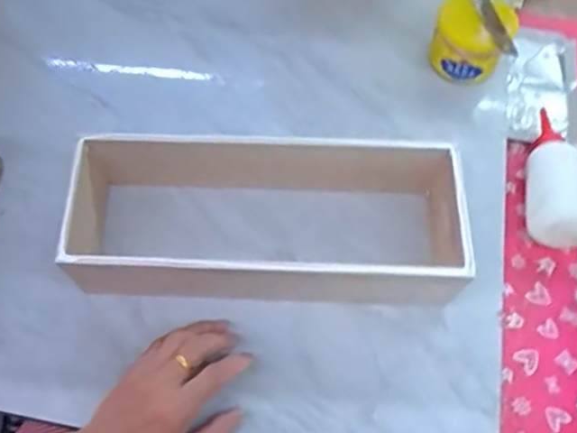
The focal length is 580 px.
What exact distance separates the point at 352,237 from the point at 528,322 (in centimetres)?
18.2

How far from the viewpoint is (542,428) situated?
20.29 inches

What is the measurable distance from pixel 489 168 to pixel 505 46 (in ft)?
0.408

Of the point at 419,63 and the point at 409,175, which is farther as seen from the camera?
the point at 419,63

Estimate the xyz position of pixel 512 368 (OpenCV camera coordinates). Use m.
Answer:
(0.204, 0.138, 0.536)

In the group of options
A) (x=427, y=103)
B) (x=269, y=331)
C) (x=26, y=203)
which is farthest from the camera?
(x=427, y=103)

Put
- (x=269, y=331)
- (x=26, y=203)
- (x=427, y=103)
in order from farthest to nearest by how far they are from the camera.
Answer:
(x=427, y=103), (x=26, y=203), (x=269, y=331)

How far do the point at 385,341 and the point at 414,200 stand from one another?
14.8 centimetres

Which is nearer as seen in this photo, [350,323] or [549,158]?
[350,323]

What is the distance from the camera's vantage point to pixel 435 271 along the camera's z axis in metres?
0.472

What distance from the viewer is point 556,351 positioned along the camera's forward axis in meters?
0.544

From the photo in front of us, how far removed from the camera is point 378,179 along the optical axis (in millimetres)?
560

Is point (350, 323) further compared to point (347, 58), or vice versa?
point (347, 58)

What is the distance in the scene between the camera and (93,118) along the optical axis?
64.8cm

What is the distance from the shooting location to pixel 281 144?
520 mm

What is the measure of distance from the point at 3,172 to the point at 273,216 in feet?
0.946

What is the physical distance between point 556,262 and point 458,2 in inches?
11.33

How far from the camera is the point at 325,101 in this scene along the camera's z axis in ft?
2.182

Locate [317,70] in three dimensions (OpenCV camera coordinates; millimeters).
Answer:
(33, -167, 662)

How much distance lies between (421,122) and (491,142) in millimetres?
77

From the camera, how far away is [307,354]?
0.522 meters

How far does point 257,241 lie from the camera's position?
0.562 metres

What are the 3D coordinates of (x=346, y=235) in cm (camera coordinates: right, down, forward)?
(5.7, 1.9, 57.3)
